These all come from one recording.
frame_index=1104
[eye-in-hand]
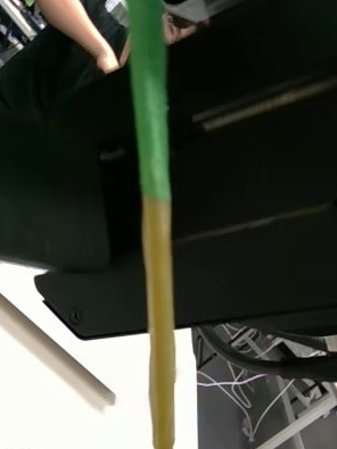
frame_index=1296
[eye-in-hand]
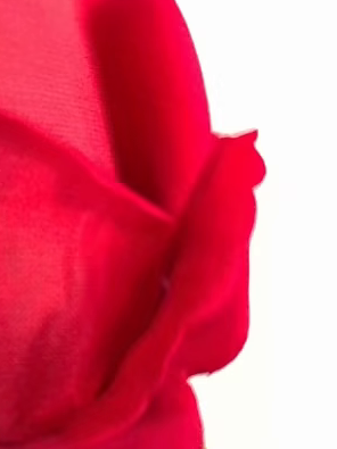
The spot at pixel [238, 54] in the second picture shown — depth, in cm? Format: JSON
{"value_cm": 8.4}
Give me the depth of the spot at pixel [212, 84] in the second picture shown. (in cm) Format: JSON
{"value_cm": 8.6}
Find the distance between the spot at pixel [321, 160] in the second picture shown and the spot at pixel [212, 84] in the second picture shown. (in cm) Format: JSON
{"value_cm": 2.5}
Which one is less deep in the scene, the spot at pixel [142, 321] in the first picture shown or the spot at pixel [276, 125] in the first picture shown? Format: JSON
{"value": "spot at pixel [276, 125] in the first picture shown"}
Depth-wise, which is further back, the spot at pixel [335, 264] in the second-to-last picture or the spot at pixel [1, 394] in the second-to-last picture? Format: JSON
{"value": "spot at pixel [1, 394] in the second-to-last picture"}
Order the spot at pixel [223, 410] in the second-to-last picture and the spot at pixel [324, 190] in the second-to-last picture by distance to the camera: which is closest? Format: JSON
{"value": "spot at pixel [324, 190] in the second-to-last picture"}
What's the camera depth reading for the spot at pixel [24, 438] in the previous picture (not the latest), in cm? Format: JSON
{"value_cm": 43.9}
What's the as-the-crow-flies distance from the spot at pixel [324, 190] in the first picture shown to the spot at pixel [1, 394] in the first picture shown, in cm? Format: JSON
{"value_cm": 47.0}
